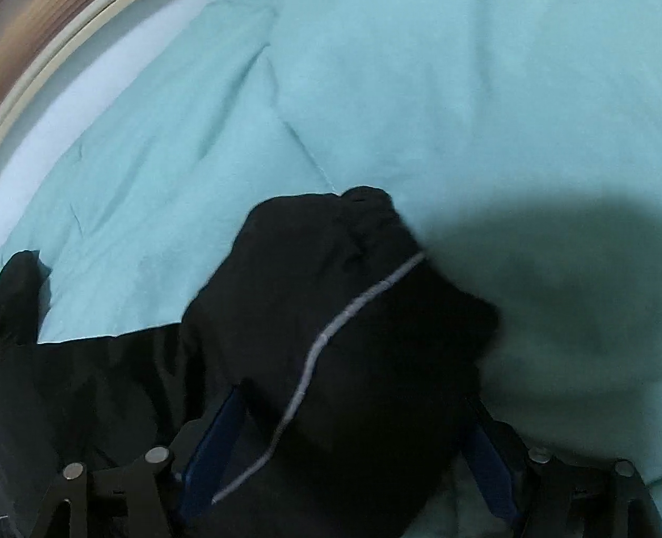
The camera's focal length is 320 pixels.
- range to the point at (x=303, y=474): 0.105 m
- distance from the point at (x=413, y=484) to the point at (x=508, y=285): 0.081 m
- the point at (x=303, y=474) to the point at (x=352, y=223) dist: 0.100 m
- which farther the point at (x=204, y=96) or the point at (x=554, y=430): The point at (x=204, y=96)
